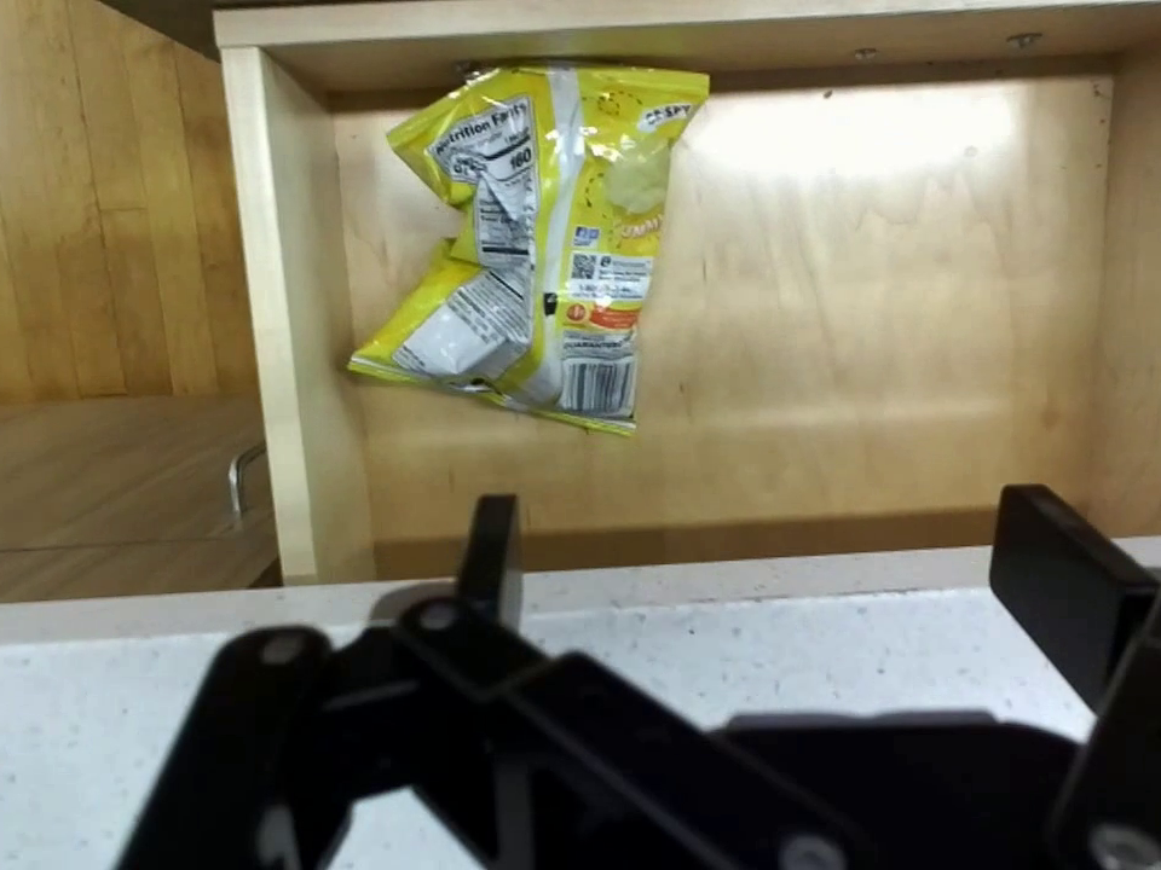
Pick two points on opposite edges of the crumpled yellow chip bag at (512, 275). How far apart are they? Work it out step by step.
Real size ≈ 13.8 cm
Endpoints: (485, 402), (558, 65)
Apparent size = √((558 - 485)² + (402 - 65)²) = 345 px
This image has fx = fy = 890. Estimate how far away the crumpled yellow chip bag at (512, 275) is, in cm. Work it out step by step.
Distance = focal length × real size / apparent size = 890 × 13.8 / 345 = 35.6 cm
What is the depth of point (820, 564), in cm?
28.9
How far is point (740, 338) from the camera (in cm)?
40.1
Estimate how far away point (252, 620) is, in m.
0.270
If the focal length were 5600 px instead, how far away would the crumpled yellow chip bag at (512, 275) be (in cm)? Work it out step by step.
Distance = focal length × real size / apparent size = 5600 × 13.8 / 345 = 224.0 cm
